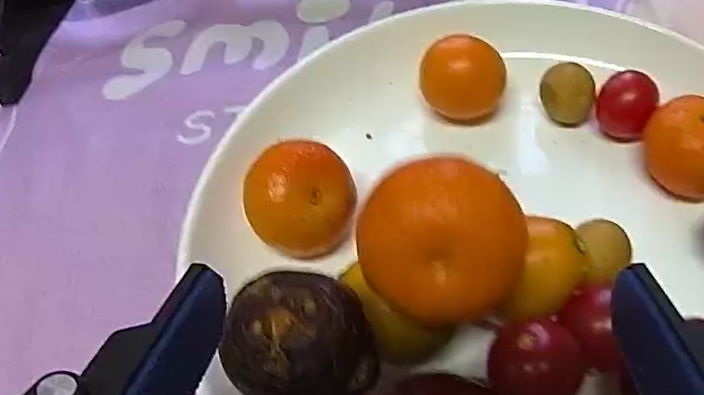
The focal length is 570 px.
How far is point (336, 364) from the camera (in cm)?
14.0
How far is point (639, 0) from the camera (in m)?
0.314
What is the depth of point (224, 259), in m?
0.199
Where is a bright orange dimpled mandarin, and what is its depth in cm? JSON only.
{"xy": [463, 76], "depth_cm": 24.4}
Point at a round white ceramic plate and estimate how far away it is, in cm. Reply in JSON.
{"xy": [355, 97], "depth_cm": 26.3}
